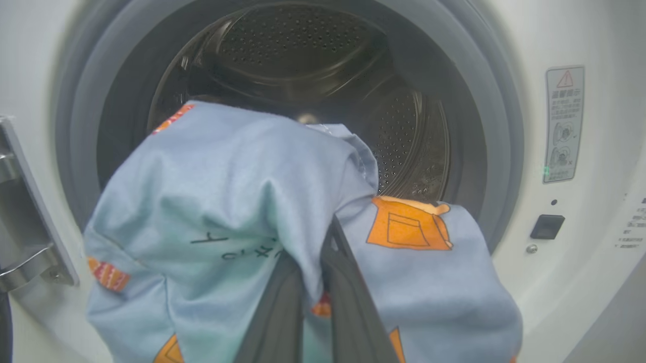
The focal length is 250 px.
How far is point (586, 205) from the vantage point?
0.180m

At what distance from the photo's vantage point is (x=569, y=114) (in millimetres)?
154

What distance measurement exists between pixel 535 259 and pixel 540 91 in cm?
14.3

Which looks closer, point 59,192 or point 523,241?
point 59,192

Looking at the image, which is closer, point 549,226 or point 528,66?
point 528,66

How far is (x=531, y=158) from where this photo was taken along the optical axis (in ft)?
0.545

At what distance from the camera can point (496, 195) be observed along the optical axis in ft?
0.571

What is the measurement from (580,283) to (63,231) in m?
0.393

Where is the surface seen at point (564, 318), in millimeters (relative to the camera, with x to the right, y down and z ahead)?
(225, 133, 212)

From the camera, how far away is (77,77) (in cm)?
12.1

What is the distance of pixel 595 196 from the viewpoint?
0.575 feet

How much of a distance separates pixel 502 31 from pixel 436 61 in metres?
0.036

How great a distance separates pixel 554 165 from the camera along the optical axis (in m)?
0.168

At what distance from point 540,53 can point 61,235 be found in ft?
1.039

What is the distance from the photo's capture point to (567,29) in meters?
0.132

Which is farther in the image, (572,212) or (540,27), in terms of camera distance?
(572,212)

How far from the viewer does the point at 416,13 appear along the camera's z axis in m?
0.122

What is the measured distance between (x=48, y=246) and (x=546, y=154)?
34.1cm

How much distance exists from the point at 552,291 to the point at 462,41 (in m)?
0.228

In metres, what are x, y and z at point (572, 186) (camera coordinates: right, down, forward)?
(0.189, 0.009, 0.177)

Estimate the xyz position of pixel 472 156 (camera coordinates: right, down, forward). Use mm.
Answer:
(108, -13, 175)
